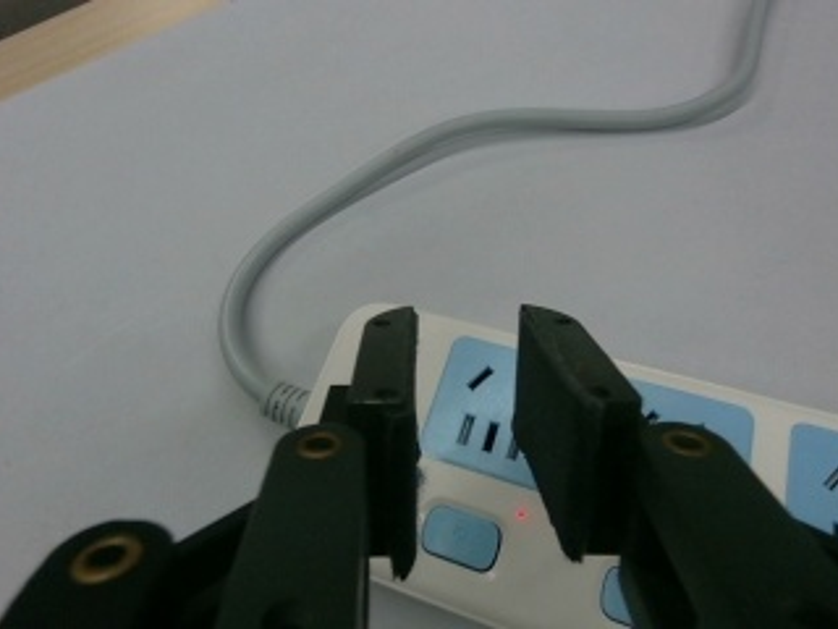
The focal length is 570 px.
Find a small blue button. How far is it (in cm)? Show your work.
Pixel: (462, 538)
Endpoints: (452, 562), (468, 515)
Size in pixels = √((468 - 452)² + (562 - 515)²) = 50 px
Actual size ≈ 1.1 cm
Depth = focal length · actual size / size in pixels = 570 · 1.1 / 50 = 12.5 cm
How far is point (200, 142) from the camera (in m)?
0.25
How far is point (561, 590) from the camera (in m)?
0.12
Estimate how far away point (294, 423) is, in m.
0.16
